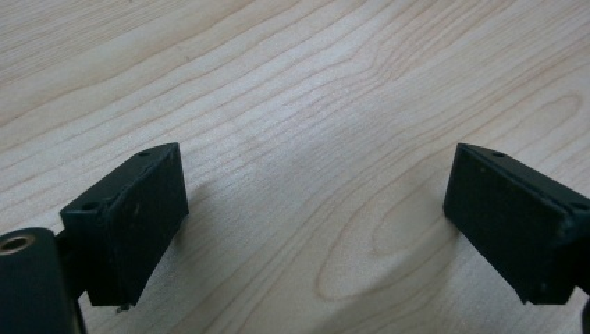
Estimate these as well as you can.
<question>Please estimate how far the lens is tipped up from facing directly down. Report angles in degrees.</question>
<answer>23</answer>
